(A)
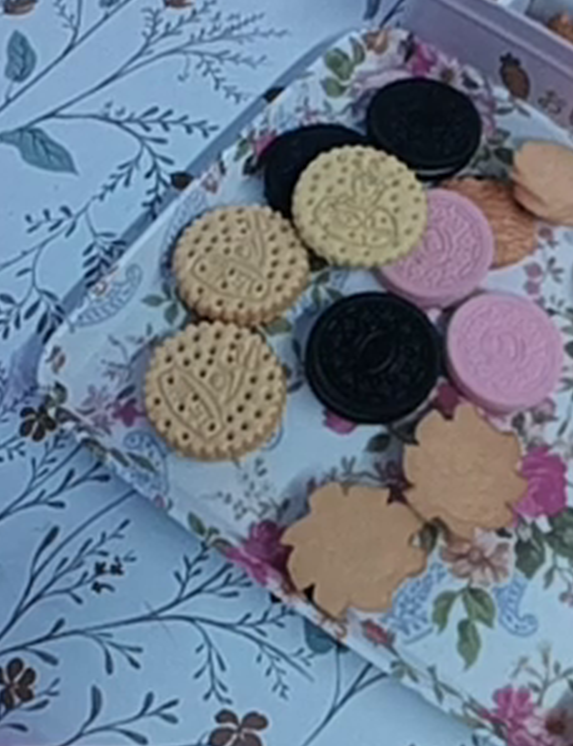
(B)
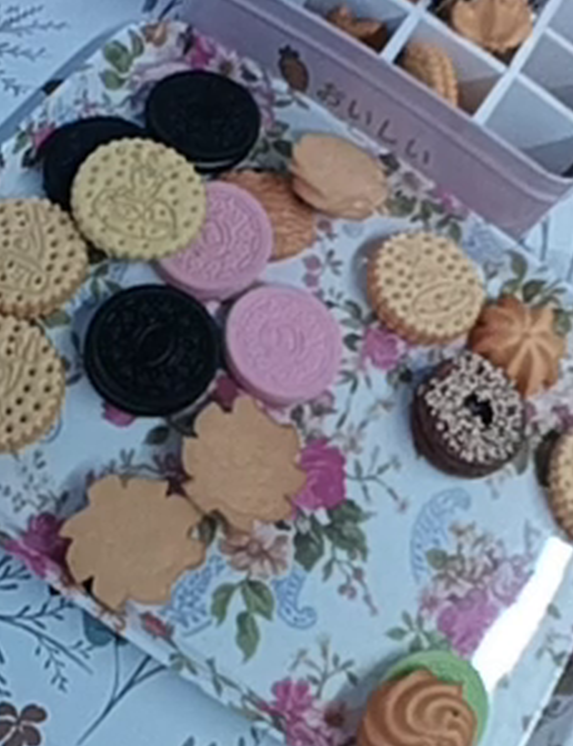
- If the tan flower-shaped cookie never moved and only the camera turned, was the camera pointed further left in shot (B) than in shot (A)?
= no
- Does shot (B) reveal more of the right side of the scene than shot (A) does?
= yes
